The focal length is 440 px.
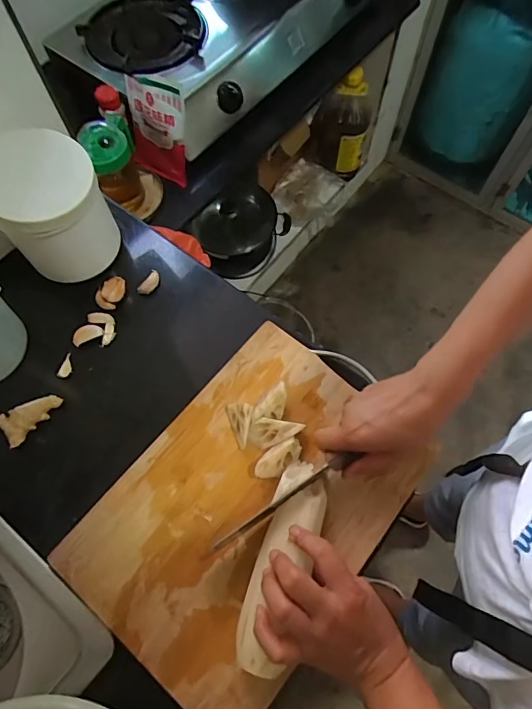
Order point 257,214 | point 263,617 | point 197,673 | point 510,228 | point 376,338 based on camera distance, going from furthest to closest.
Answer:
point 510,228, point 376,338, point 257,214, point 197,673, point 263,617

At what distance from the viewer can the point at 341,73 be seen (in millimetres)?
931

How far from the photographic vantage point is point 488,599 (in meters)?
0.365

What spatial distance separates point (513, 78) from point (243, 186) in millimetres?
867

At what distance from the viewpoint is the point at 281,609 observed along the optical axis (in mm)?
333

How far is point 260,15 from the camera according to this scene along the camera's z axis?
3.625 feet

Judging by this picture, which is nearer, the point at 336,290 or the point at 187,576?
the point at 187,576

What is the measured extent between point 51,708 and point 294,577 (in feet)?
0.642

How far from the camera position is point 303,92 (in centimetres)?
88.3

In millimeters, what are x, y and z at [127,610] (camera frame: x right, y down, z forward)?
(-126, 234, 401)

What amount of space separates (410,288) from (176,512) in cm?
122.1

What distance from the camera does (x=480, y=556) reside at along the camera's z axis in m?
0.381

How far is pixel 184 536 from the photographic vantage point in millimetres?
427

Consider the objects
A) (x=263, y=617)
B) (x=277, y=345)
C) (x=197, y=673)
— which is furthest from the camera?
(x=277, y=345)

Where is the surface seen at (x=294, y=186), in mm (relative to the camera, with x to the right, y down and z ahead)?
(89, -521, 1363)

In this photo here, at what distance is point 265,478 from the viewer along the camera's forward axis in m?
0.446

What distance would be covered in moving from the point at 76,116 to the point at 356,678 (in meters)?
1.057

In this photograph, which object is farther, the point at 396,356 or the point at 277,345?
the point at 396,356

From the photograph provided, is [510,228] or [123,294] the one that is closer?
[123,294]

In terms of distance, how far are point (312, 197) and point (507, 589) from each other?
3.921 ft

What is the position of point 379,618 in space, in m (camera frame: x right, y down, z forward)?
(0.089, 0.208, 0.347)

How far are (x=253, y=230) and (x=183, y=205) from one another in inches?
16.22

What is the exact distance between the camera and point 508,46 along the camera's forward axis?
3.957ft
